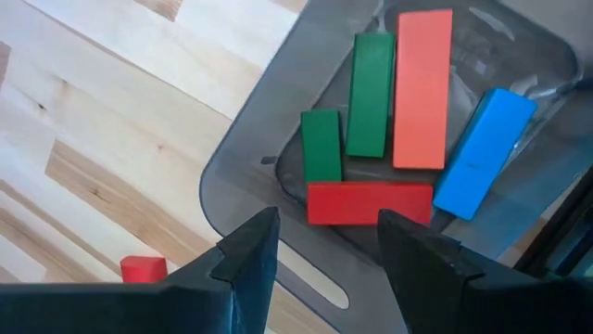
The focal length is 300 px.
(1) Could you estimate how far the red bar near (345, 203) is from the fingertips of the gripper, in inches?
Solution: 2.9in
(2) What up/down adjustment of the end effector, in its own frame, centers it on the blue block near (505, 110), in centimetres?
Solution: 2.8cm up
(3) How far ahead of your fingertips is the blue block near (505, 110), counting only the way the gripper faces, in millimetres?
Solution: 70mm
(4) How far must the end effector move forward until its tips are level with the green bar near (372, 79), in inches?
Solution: 3.7in
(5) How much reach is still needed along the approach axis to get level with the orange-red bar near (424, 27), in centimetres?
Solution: 9.2cm
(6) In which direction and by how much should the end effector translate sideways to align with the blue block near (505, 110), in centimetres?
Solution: 10.3cm to the right
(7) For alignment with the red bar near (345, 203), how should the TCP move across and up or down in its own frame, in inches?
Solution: 0.6in to the right / 1.1in down
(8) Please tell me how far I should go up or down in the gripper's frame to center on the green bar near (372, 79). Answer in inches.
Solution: 1.7in up
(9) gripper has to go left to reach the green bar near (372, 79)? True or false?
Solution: False
